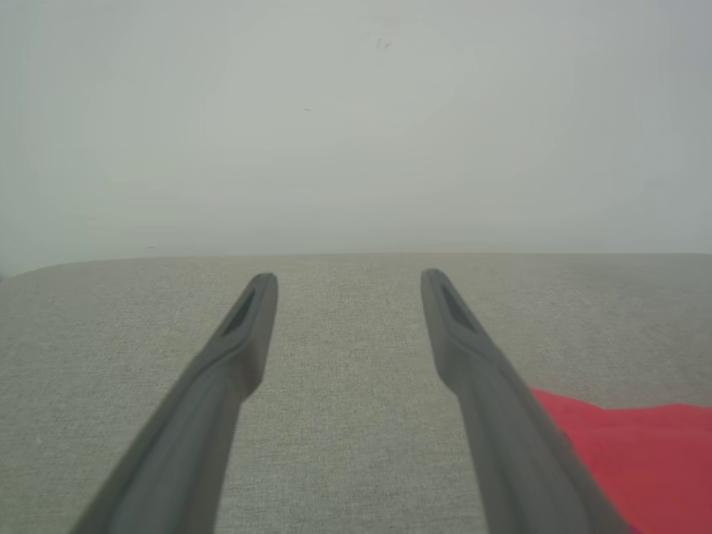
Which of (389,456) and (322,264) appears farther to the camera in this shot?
(322,264)

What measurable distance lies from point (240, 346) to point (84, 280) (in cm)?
44.4

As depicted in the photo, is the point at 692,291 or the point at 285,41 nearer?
the point at 692,291

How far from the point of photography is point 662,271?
471 mm

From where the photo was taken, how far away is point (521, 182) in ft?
2.045

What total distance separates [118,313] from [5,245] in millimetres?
463

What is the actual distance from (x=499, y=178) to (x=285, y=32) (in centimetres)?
40.6

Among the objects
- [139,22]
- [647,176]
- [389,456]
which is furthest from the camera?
[647,176]

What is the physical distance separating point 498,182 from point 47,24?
70.1 centimetres

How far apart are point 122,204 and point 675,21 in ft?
3.039

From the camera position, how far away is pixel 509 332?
339mm

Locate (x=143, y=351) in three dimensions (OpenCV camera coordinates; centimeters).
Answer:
(-17.7, 7.0, 30.9)

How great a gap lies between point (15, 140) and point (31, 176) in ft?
0.186

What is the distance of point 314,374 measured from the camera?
0.290m

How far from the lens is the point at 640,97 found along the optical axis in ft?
1.861

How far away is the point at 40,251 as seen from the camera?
0.627 meters

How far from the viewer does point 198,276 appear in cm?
42.9

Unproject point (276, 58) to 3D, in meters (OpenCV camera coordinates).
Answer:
(-0.113, -0.294, 0.504)

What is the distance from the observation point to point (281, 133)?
1.819ft

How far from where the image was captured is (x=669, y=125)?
1.958 ft

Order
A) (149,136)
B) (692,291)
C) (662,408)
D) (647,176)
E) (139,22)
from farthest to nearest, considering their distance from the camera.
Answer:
(647,176) → (149,136) → (139,22) → (692,291) → (662,408)

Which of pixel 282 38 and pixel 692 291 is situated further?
pixel 282 38

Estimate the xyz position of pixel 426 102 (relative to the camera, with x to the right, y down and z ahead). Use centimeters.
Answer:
(10.9, -25.3, 54.6)
